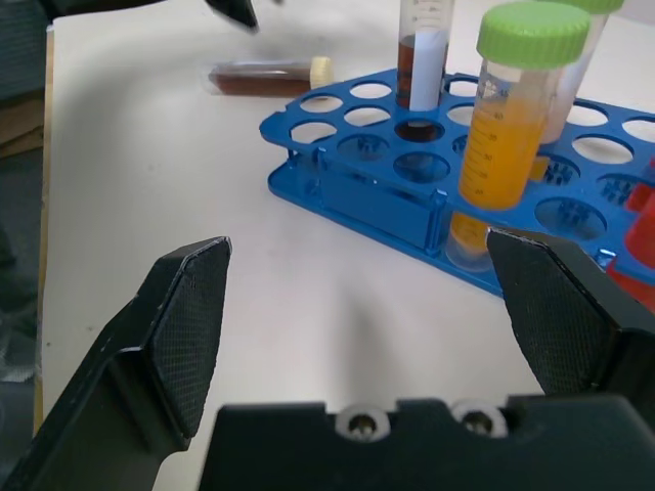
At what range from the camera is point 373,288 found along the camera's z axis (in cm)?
20.6

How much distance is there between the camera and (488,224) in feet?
0.606

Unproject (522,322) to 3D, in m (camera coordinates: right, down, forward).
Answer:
(0.044, 0.017, 0.087)

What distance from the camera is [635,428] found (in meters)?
0.045

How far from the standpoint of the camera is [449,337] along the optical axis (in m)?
0.184

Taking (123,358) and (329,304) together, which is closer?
(123,358)

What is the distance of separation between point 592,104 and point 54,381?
329mm

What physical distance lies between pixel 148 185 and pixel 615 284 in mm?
275

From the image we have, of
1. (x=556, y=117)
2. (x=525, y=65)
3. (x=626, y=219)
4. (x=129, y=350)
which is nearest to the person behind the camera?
(x=129, y=350)

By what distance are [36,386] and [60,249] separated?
0.089 metres

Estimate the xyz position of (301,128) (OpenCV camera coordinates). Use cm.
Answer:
(-1.3, -7.8, 27.0)

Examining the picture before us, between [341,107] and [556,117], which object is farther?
[341,107]

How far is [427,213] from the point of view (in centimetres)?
19.7

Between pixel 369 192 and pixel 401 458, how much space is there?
176mm

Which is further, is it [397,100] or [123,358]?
[397,100]

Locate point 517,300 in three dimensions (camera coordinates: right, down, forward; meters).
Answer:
(0.044, 0.012, 0.090)

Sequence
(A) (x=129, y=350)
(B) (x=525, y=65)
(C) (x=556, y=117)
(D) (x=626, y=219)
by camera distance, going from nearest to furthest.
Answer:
(A) (x=129, y=350)
(B) (x=525, y=65)
(D) (x=626, y=219)
(C) (x=556, y=117)

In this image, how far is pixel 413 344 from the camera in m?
0.182

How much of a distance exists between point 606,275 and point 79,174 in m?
0.327

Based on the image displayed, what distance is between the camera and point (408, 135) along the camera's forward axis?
0.778 feet

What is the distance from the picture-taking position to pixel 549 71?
0.447 feet

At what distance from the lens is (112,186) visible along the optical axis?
0.283 metres
